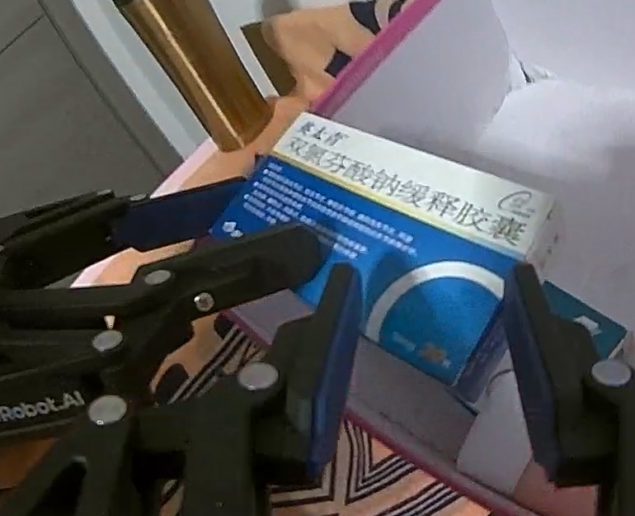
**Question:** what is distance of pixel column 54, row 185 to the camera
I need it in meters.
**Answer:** 1.280

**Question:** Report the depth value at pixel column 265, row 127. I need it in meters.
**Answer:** 0.487

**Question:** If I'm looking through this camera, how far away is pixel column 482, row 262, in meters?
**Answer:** 0.124

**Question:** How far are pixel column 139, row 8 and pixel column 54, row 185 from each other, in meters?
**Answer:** 1.068

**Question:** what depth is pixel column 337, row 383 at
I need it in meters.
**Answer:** 0.092

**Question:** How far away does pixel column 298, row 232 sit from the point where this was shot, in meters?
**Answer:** 0.144

